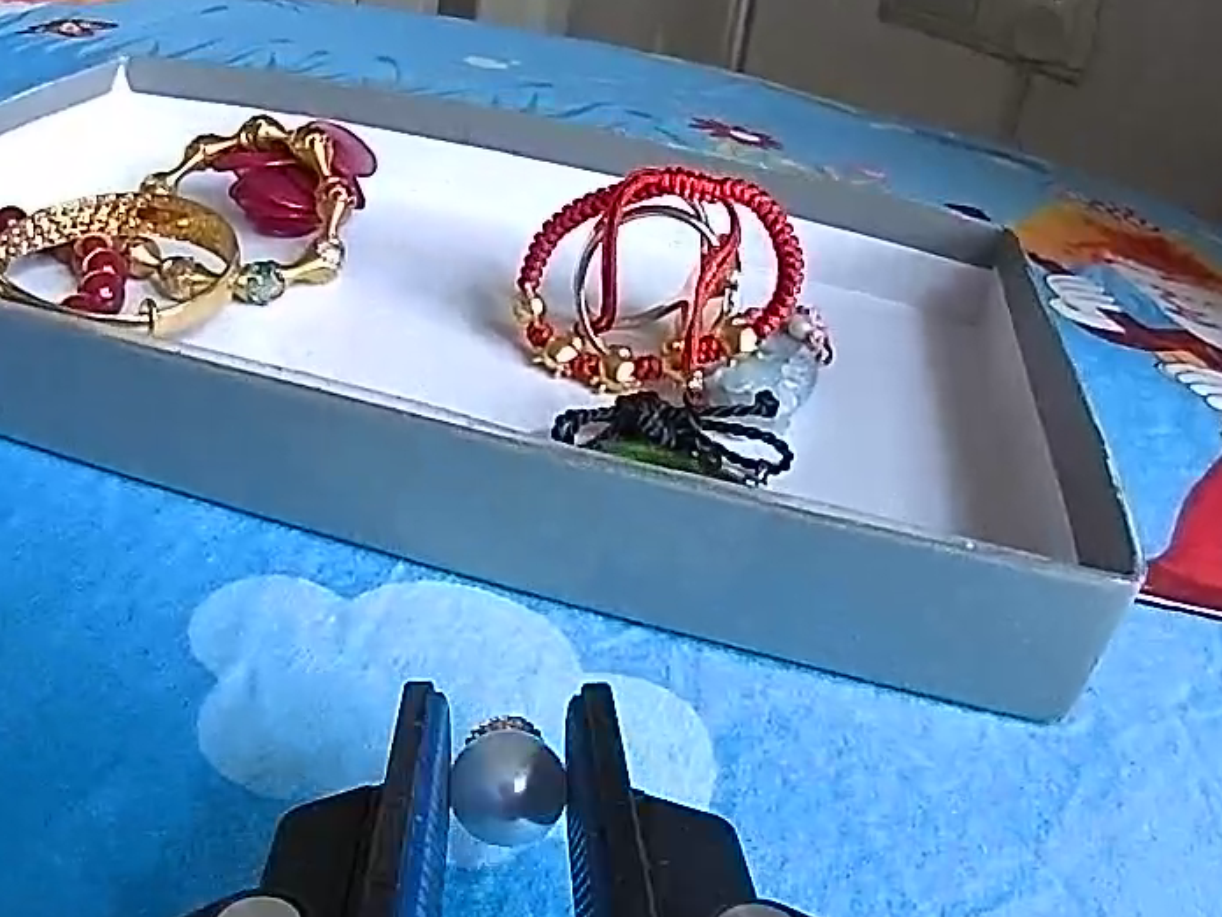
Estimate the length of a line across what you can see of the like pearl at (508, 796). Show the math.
Physical span ≈ 1.5 cm
Edges: (502, 717), (513, 847)
Span in pixels = √((513 − 502)² + (847 − 717)²) = 130 px
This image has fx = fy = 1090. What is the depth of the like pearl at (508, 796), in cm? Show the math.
Distance = focal length × physical span ÷ span in pixels = 1090 × 1.5 ÷ 130 = 12.6 cm
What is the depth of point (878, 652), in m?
0.17
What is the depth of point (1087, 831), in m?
0.15
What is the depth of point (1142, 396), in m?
0.28
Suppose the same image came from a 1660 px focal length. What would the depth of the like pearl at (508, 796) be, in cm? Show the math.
Distance = focal length × physical span ÷ span in pixels = 1660 × 1.5 ÷ 130 = 19.2 cm
